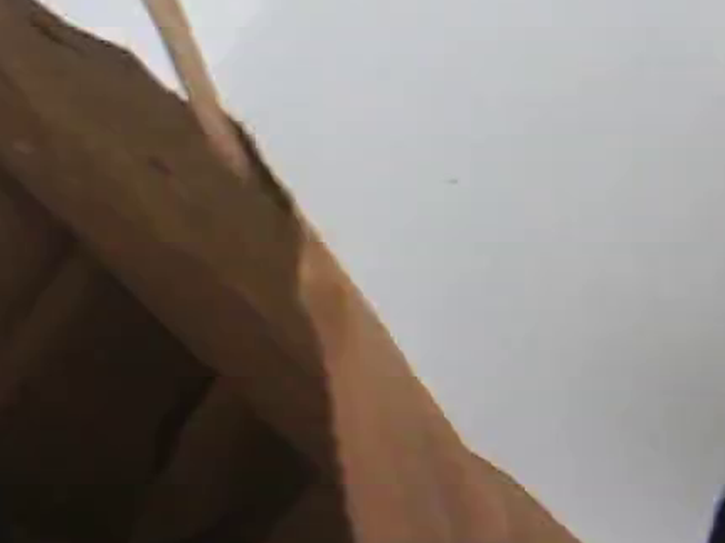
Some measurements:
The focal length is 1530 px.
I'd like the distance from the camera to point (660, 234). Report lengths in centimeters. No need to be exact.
42 centimeters.
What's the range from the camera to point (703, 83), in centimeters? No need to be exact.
43 centimeters.
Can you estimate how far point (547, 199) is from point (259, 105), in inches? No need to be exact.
5 inches.
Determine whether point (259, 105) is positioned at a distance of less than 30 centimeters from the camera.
No.
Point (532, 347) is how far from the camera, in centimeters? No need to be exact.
43 centimeters.
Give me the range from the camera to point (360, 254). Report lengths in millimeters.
469 millimeters.
